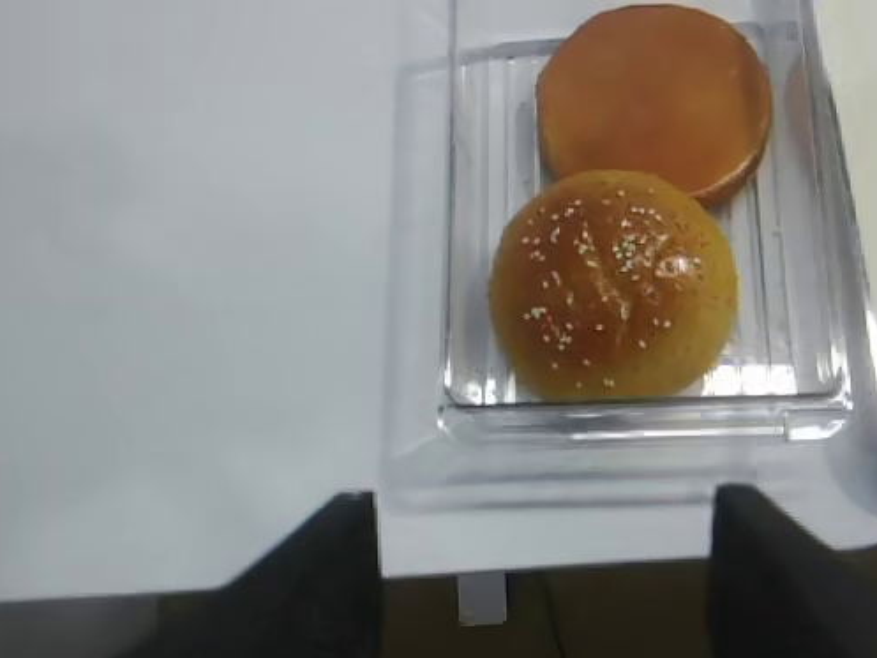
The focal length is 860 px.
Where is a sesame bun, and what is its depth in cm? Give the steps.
Position in the image: (614, 286)
Edges: (491, 285), (736, 285)
Apparent size = 736 - 491 = 245 px
Real size ≈ 8.9 cm
Depth = focal length · real size / apparent size = 860 · 8.9 / 245 = 31.2 cm
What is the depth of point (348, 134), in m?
0.385
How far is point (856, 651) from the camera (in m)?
0.076
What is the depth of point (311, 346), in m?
0.358
